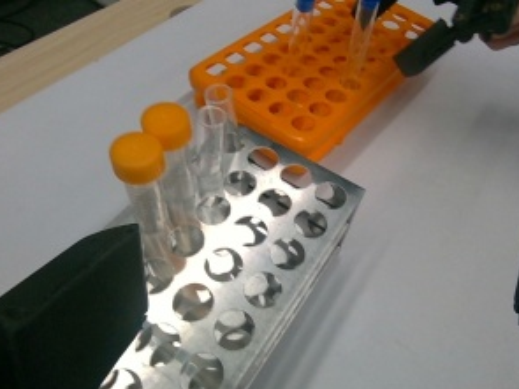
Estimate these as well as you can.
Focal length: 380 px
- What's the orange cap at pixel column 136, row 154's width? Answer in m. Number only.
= 0.020
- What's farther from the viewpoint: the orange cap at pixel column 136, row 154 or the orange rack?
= orange rack
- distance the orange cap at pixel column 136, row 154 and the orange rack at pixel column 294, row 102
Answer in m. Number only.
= 0.171
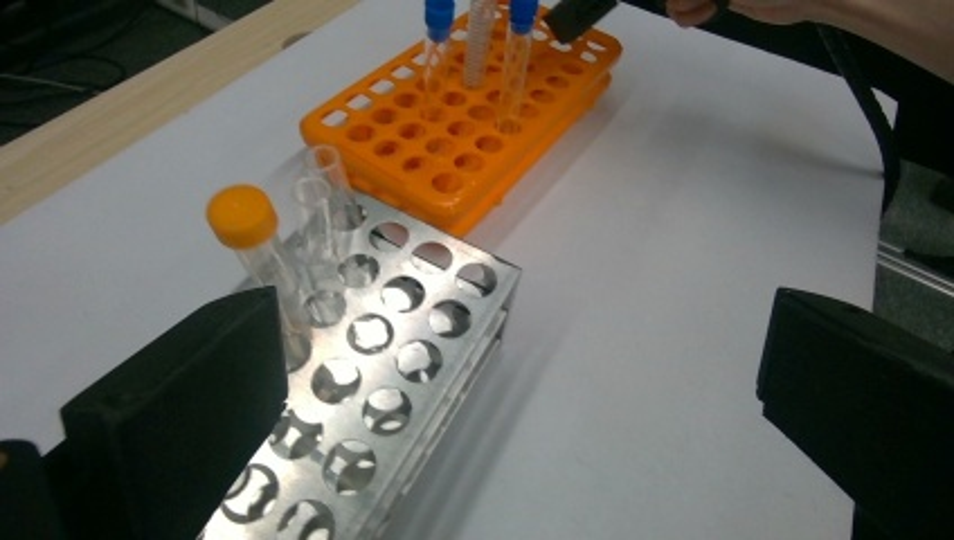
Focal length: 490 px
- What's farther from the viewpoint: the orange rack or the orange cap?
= orange rack
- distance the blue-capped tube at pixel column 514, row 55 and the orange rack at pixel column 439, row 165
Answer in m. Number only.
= 0.076
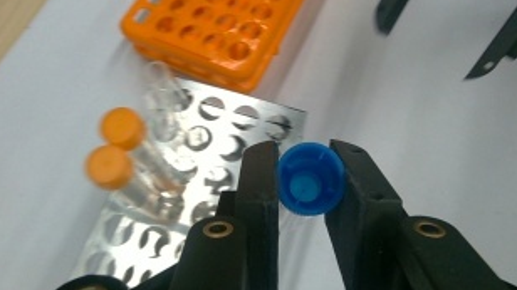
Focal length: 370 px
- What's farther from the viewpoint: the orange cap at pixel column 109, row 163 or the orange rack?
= orange rack
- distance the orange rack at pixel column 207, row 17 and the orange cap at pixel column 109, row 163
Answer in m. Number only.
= 0.187
